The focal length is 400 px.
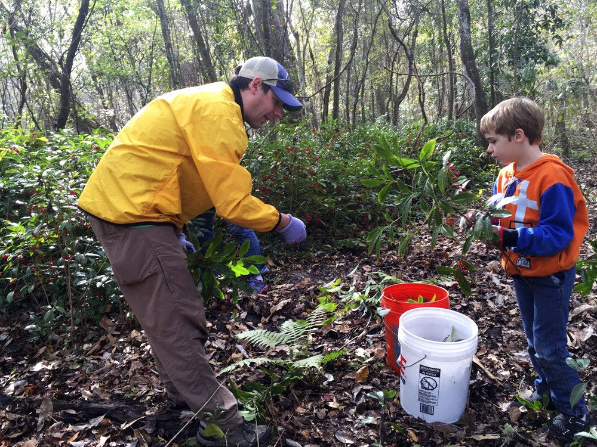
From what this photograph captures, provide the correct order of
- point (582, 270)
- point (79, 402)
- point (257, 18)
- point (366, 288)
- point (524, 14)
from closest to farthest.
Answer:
point (582, 270)
point (79, 402)
point (366, 288)
point (257, 18)
point (524, 14)

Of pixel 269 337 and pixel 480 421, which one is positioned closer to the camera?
pixel 480 421

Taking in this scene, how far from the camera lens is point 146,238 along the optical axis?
1956 mm

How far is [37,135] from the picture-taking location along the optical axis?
19.1 feet

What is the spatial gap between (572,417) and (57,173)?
379 cm

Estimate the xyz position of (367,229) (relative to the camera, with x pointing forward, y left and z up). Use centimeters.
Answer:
(549, -94, -8)

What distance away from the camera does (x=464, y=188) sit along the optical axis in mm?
1879

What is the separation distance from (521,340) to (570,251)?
1322 millimetres

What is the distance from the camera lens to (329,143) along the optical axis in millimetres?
6578

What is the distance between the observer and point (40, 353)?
3182 mm

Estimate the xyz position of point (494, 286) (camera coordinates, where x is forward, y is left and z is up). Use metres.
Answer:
(3.73, -1.80, -0.58)

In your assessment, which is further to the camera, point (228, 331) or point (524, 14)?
point (524, 14)

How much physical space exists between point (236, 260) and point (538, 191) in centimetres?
152

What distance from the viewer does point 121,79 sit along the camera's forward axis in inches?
571

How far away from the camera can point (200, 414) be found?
2.10 metres

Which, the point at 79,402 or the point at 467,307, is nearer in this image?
the point at 79,402

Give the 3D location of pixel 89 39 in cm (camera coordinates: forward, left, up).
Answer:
(1267, 656, 579)

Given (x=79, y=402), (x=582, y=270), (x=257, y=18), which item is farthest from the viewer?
(x=257, y=18)

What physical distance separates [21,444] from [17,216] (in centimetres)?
247

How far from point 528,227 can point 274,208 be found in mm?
1238

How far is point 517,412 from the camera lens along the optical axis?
223cm

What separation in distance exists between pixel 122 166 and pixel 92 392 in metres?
1.63

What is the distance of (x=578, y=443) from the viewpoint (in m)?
1.89
